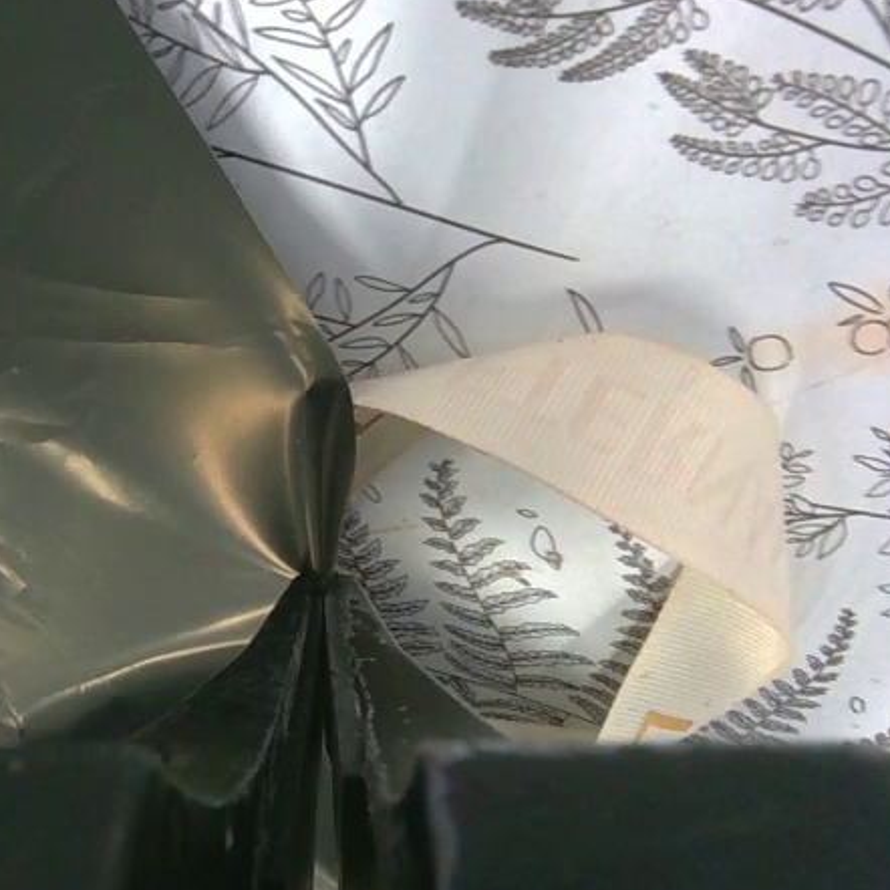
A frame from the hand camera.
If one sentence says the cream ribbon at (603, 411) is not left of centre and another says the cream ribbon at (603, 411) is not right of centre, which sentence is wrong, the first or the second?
the second
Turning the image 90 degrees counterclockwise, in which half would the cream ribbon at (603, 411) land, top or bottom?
top
